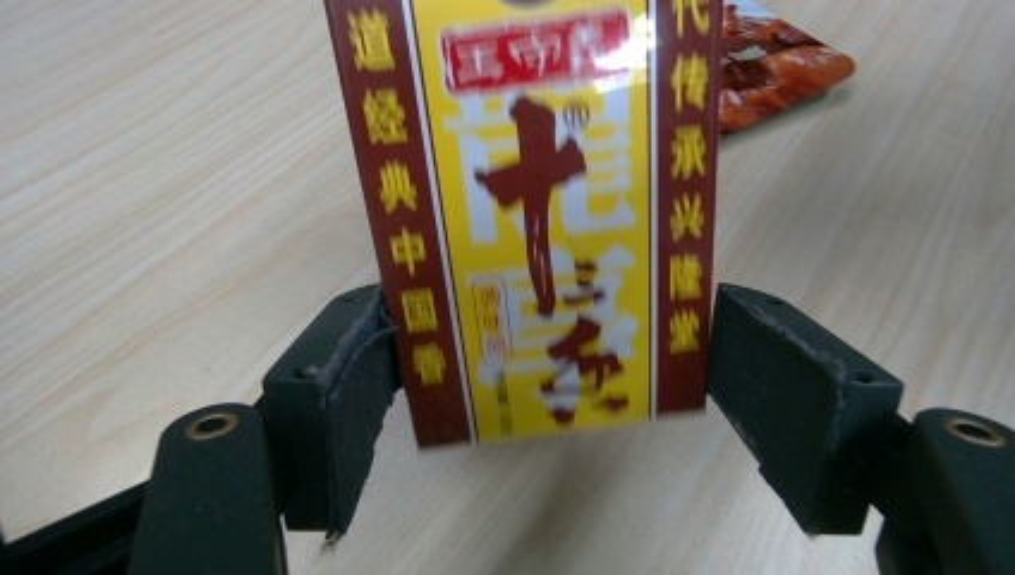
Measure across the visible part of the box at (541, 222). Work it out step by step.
True size ≈ 5.3 cm
Endpoints: (372, 222), (712, 222)
Size in the image = 712 − 372 = 340 px
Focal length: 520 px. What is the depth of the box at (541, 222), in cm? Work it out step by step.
Distance from the camera = focal length × true size / size in the image = 520 × 5.3 / 340 = 8.1 cm
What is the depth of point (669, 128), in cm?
7.8
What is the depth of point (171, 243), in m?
0.188
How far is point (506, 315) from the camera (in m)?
0.085
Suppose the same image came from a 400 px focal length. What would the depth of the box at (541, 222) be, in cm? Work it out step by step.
Distance from the camera = focal length × true size / size in the image = 400 × 5.3 / 340 = 6.2 cm
